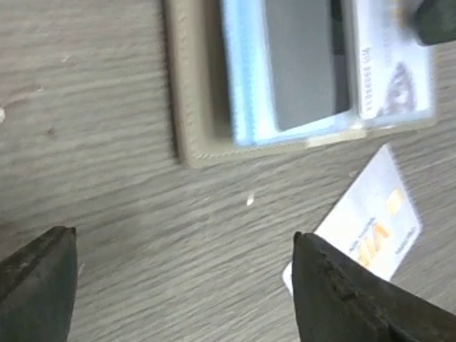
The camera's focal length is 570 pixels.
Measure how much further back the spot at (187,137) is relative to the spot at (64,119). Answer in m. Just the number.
0.03

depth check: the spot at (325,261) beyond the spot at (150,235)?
No

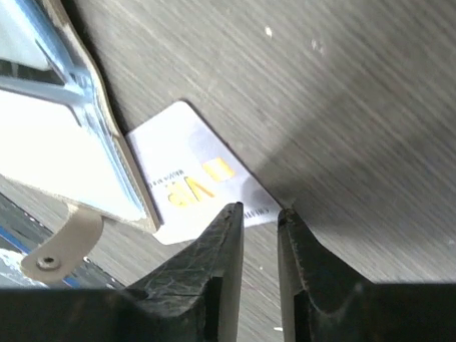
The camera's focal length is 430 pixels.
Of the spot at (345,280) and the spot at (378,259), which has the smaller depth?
spot at (345,280)

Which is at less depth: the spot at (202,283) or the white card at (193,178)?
spot at (202,283)

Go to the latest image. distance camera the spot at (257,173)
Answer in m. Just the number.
0.14

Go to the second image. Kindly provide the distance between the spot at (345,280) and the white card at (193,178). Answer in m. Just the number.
0.09

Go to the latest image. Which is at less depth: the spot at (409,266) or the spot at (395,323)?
spot at (395,323)

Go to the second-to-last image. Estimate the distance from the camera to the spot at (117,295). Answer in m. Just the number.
0.17

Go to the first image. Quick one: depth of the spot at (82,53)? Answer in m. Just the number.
0.16

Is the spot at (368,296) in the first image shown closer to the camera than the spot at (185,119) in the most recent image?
Yes

